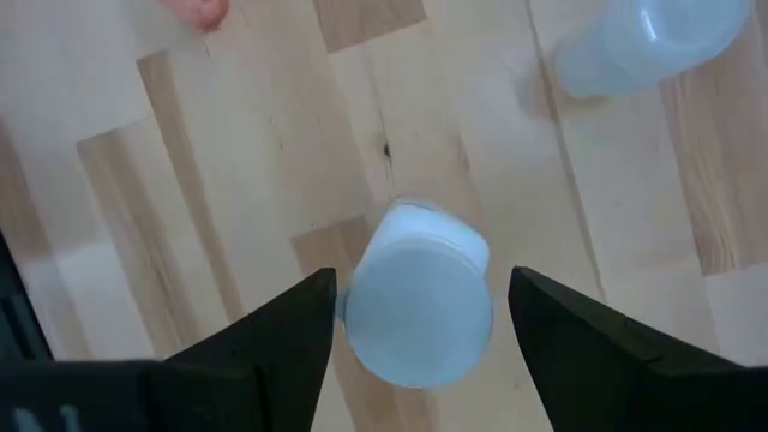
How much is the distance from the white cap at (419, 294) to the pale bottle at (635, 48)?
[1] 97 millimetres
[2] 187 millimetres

[1]

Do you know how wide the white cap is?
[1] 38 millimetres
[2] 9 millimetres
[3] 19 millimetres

[1]

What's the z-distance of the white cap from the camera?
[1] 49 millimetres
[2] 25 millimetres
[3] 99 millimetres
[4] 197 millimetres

[3]

